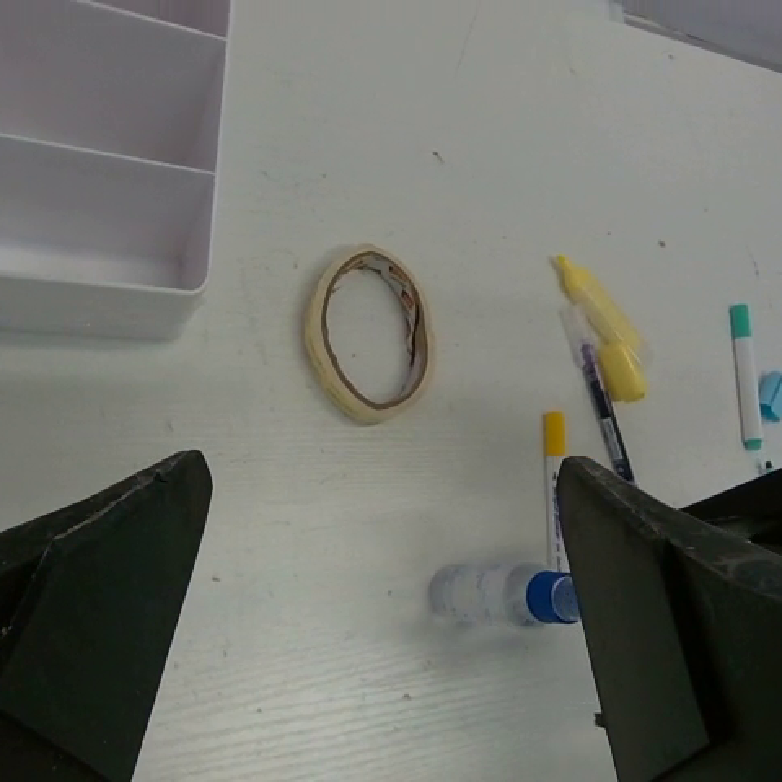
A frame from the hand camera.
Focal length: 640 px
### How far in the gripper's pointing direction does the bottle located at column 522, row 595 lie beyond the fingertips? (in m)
0.032 m or so.

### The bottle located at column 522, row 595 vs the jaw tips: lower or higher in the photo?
In the photo, the bottle located at column 522, row 595 appears lower than the jaw tips.

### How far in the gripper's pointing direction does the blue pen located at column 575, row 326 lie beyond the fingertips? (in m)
0.247 m or so.

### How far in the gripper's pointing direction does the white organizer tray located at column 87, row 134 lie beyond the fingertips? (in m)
0.219 m or so.

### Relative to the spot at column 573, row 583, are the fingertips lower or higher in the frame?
The fingertips are higher in the frame.

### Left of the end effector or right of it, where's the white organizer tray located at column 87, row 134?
Left, as far as I can tell.

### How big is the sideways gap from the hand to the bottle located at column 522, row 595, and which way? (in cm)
I'd say 5.9 cm to the right.

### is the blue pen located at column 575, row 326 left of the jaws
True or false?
false

